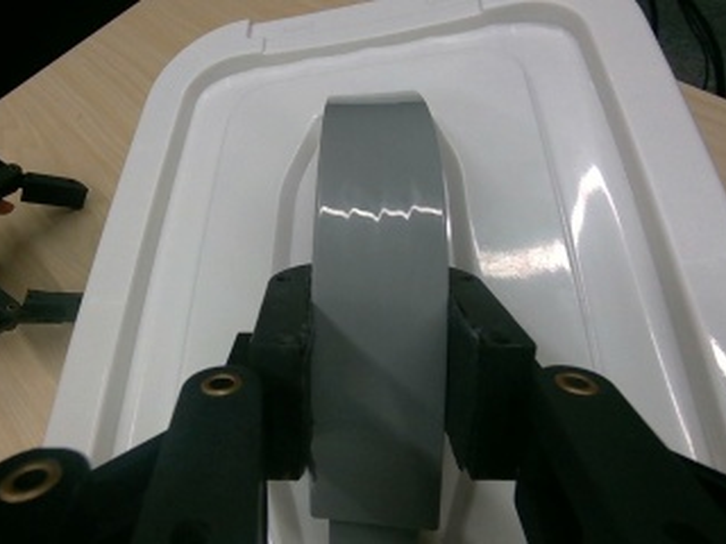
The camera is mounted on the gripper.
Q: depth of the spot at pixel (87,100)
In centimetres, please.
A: 40.9
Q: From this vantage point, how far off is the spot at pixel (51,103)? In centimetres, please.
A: 41.4
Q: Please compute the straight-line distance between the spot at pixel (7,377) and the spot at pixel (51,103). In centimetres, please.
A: 25.1
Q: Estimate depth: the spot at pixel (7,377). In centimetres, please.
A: 29.8
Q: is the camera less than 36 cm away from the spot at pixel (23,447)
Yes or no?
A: yes
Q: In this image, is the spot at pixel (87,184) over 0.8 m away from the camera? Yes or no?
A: no
